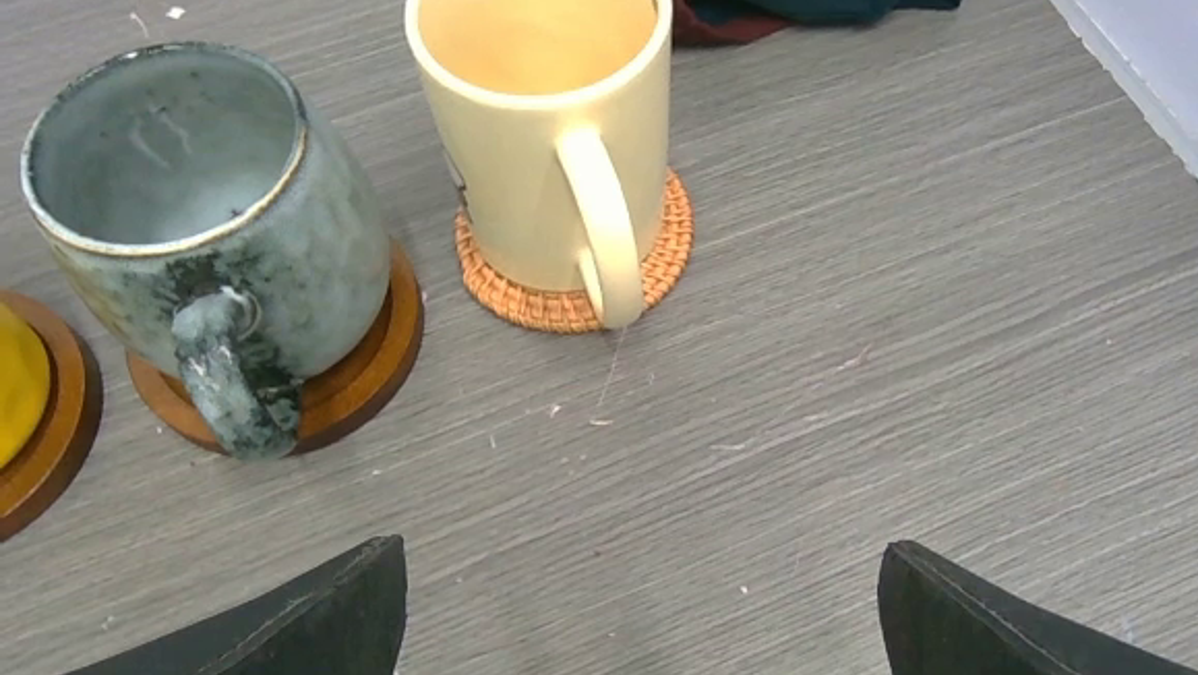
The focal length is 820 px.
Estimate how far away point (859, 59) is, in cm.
37.2
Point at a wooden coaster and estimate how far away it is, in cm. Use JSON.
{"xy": [541, 311], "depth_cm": 31.3}
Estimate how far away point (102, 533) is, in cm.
28.5
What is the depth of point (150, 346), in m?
0.24
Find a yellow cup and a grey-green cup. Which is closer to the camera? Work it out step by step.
Yellow cup: pixel (30, 363), depth ≈ 28.3 cm
Grey-green cup: pixel (270, 297), depth ≈ 23.7 cm
Compare the depths: 23.7 < 28.3
Closer to the camera: grey-green cup
